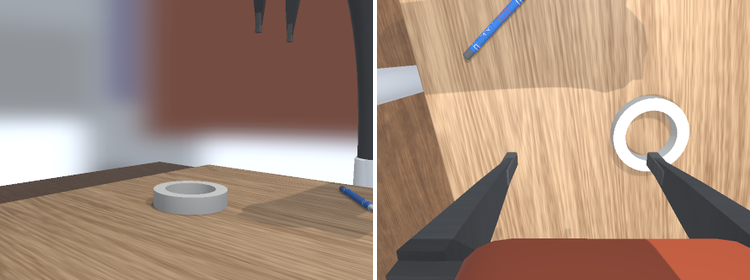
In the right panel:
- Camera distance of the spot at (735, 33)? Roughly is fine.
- 39 cm
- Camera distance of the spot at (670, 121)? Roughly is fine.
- 42 cm
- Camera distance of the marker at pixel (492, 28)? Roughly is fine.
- 37 cm
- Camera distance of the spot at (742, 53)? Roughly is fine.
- 40 cm
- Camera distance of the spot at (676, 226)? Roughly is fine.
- 48 cm
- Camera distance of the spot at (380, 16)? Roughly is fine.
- 122 cm
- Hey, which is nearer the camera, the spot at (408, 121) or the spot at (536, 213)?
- the spot at (536, 213)
